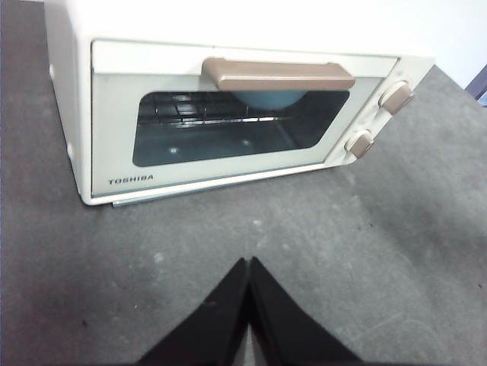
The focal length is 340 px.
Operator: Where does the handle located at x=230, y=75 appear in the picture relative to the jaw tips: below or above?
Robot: Above
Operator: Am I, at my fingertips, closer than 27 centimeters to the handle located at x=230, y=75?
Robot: Yes
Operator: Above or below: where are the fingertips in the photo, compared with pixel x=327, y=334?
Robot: Above
